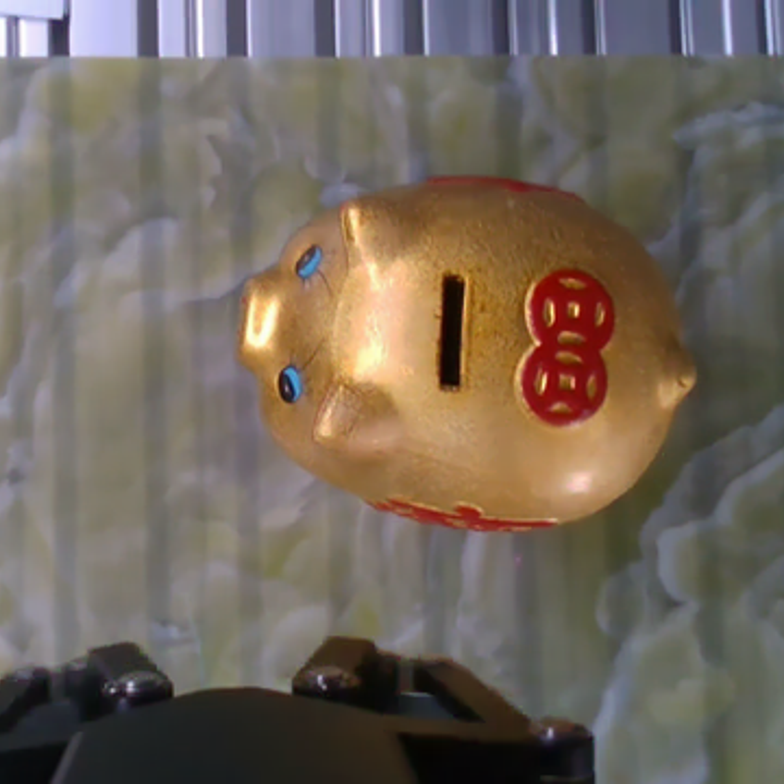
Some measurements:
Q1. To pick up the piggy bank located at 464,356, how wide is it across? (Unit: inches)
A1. 6 in

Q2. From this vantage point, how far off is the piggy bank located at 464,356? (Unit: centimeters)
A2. 31 cm

